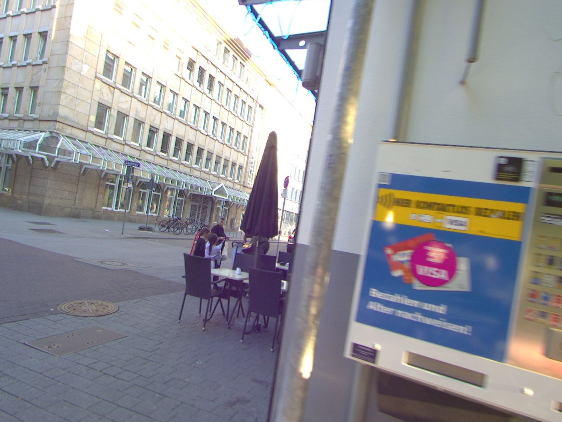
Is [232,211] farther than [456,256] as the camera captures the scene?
Yes

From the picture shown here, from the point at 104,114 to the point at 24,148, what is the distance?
15.9ft

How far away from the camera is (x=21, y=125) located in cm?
1965

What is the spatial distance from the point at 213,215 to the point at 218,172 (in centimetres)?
387

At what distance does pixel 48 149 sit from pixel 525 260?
21881 millimetres

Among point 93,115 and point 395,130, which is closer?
point 395,130

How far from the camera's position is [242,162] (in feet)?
123

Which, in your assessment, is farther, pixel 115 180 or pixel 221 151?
pixel 221 151

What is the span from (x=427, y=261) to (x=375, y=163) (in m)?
0.81

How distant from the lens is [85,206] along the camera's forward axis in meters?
20.7

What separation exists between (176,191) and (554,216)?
2838cm

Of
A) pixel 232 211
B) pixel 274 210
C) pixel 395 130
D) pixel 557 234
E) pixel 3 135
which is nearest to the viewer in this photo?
pixel 557 234

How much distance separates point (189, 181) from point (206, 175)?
157 inches

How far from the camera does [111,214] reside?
22564 millimetres

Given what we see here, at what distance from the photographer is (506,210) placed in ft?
5.19

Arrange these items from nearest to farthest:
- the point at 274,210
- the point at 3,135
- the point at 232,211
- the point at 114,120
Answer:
1. the point at 274,210
2. the point at 3,135
3. the point at 114,120
4. the point at 232,211

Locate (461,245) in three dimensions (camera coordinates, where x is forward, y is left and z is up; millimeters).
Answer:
(1645, -788, -148)

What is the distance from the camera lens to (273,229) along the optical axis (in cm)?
517

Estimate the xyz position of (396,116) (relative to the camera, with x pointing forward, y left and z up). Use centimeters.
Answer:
(228, -70, 55)

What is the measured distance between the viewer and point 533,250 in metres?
1.53

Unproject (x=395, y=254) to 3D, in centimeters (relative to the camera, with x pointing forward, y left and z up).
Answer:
(170, -52, -19)

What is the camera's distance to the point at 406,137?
2.15 m

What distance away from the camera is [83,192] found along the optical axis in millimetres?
20480
